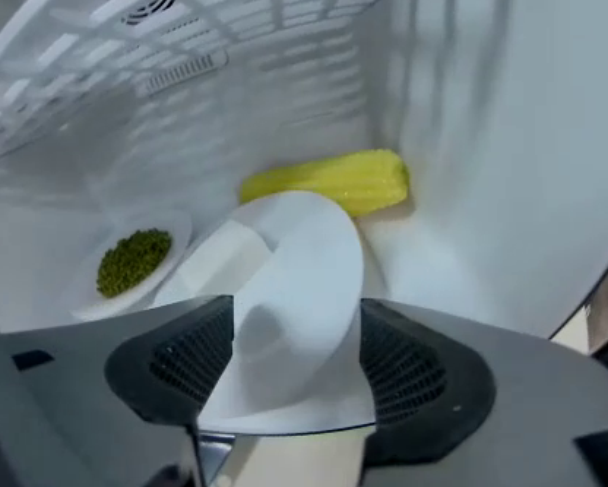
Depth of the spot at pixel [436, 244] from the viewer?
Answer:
137 mm
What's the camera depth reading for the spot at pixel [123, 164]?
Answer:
192 mm
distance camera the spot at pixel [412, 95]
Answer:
107 mm
